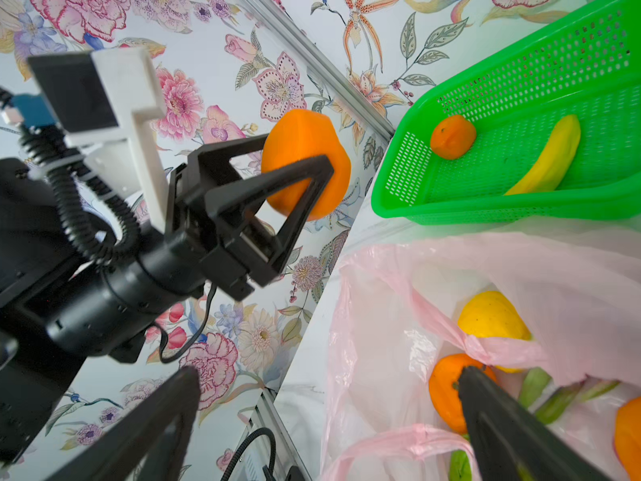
Q: What's nearer the camera in this picture, the spot at pixel <341, 122> or the spot at pixel <26, 202>? Reply in plain English.
A: The closer one is the spot at pixel <26, 202>.
Q: Checking: how far is the spot at pixel <120, 373> from my camera right now? Reply in plain English.
A: It's roughly 553 millimeters from the lens.
Q: What's the z-distance of the spot at pixel <119, 352> from the camera? Reply in plain English.
A: It's 202 millimeters away.
